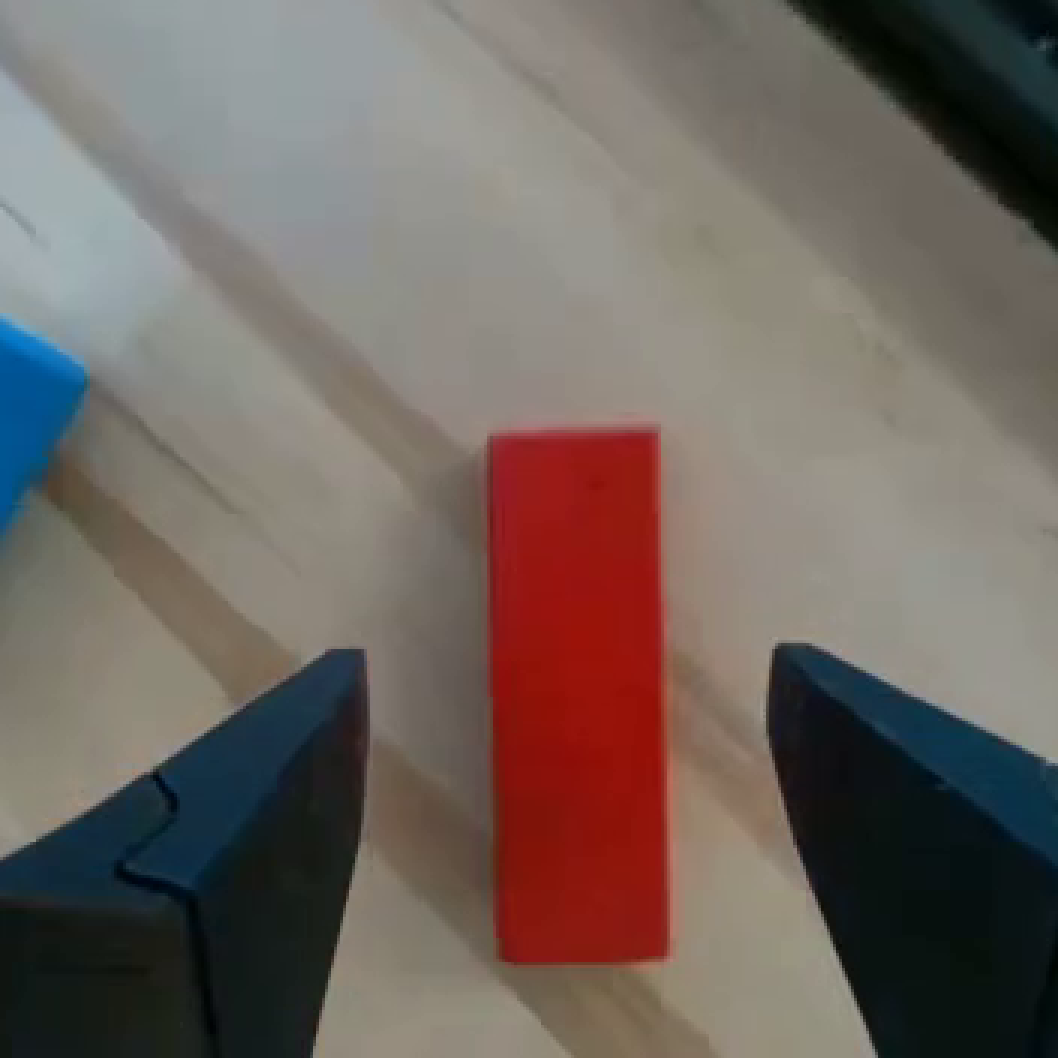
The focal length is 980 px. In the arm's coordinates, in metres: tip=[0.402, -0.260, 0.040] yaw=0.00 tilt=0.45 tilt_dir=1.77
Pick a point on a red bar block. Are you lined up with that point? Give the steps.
Red bar block: at (578, 698)
Going straight down, the gripper lands at: (577, 667)
Offset right in the image ~ 0.000 m
Offset up in the image ~ -0.004 m
Image right, in the arm's axes = (cos(yaw), sin(yaw)) = (cos(0.00), sin(0.00)) = (1.000, 0.000)
Image up, in the arm's axes = (-sin(yaw), cos(yaw)) = (0.000, 1.000)
Move = offset right * image right + offset up * image up = 0.000 * (1.000, 0.000) + (-0.004) * (0.000, 1.000) = (0.000, -0.004) m
New position = tip + move = (0.402, -0.260) + (0.000, -0.004) = (0.402, -0.264) m
Length of the move = sqrt(0.000**2 + (-0.004)**2) = 0.004 m
Lined up (within 0.02 m)? 0.004 < 0.02, so yes
